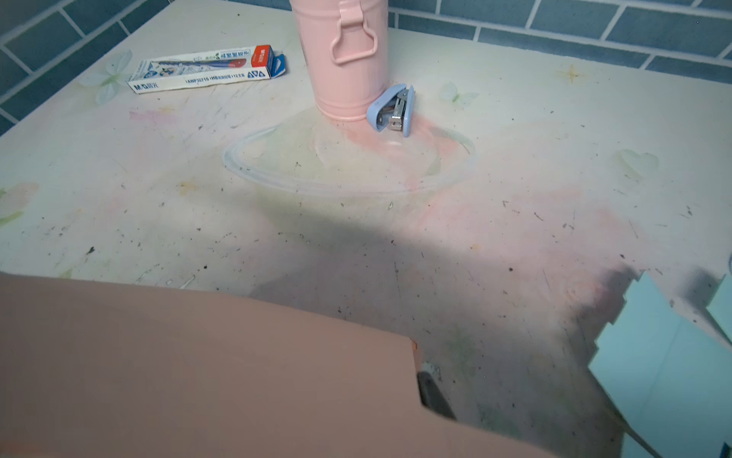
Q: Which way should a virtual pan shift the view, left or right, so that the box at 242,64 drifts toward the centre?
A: left
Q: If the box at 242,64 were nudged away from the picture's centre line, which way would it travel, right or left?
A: left
